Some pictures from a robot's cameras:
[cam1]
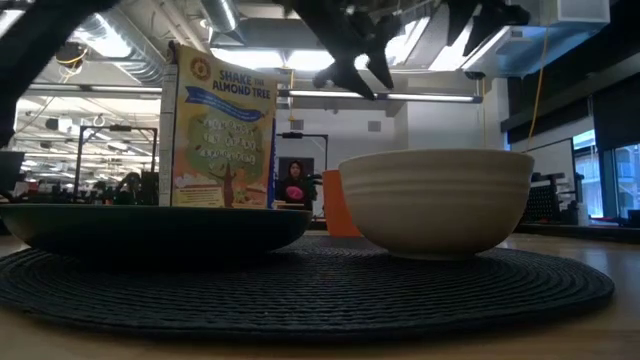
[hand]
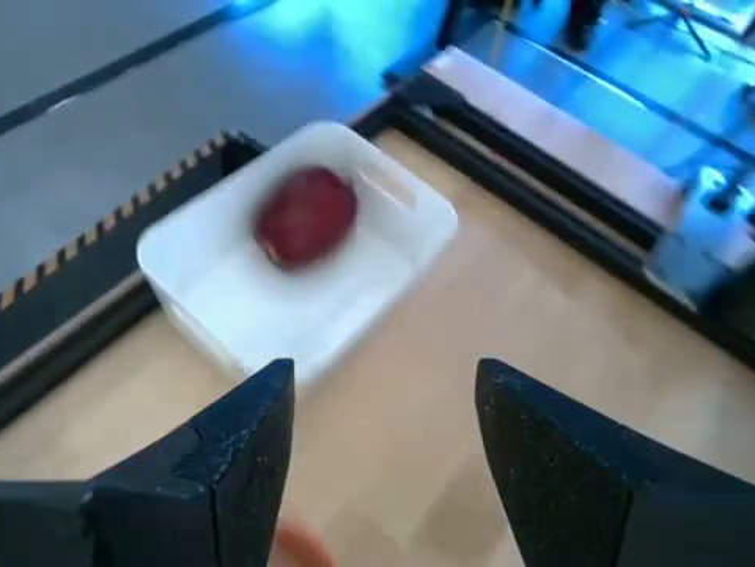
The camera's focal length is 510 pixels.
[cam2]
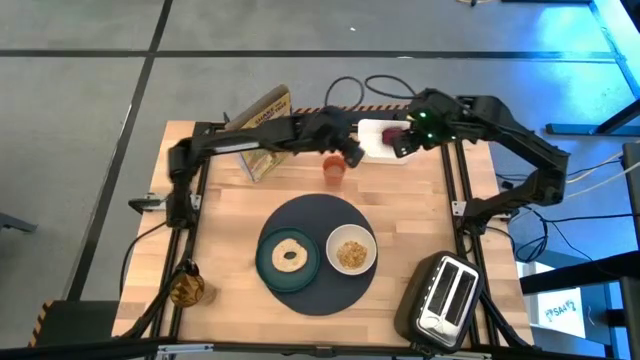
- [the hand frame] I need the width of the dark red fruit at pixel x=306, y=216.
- Best guess: 0.083 metres.
